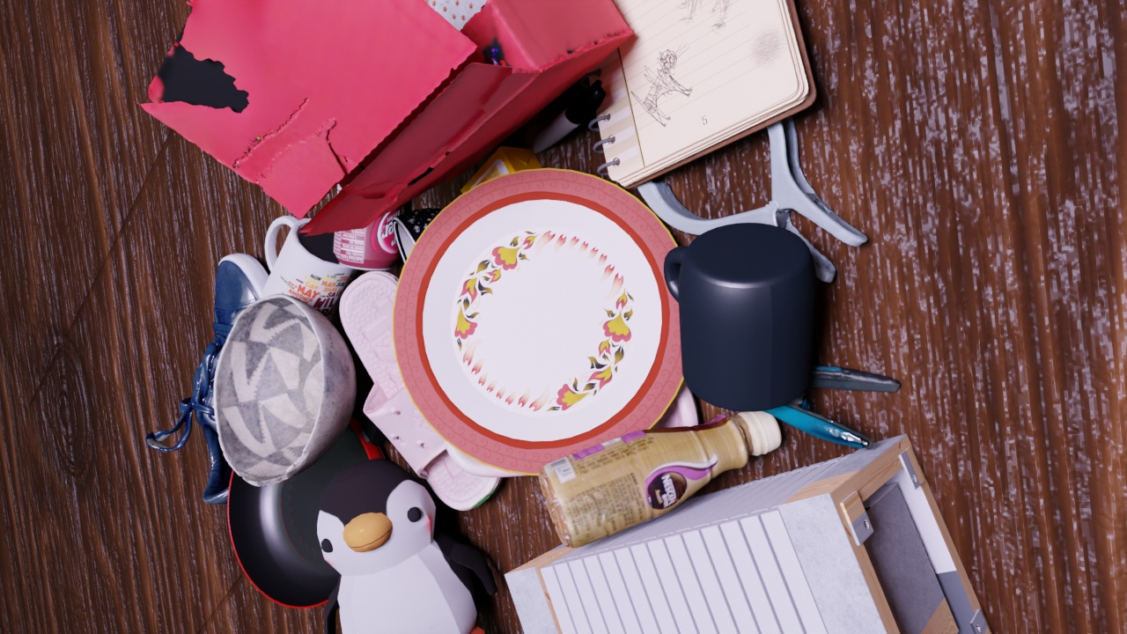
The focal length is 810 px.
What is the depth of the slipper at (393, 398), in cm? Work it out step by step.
Opposite edges: (349, 284), (466, 510)
True size across the line of sight ≈ 23.0 cm
Size in pixels = √((466 - 349)² + (510 - 284)²) = 254 px
Depth = focal length × true size / size in pixels = 810 × 23.0 / 254 = 73.3 cm
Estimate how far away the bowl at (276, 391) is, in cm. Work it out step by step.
Opposite edges: (277, 295), (277, 483)
True size across the line of sight ≈ 18.3 cm
Size in pixels = 483 - 295 = 188 px
Depth = focal length × true size / size in pixels = 810 × 18.3 / 188 = 78.8 cm
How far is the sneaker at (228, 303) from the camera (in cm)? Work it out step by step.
Opposite edges: (247, 255), (203, 500)
True size across the line of sight ≈ 28.4 cm
Size in pixels = √((247 - 203)² + (500 - 255)²) = 249 px
Depth = focal length × true size / size in pixels = 810 × 28.4 / 249 = 92.4 cm
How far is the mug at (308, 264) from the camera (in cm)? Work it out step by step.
Opposite edges: (309, 218), (309, 305)
True size across the line of sight ≈ 8.9 cm
Size in pixels = 305 - 218 = 87 px
Depth = focal length × true size / size in pixels = 810 × 8.9 / 87 = 82.9 cm
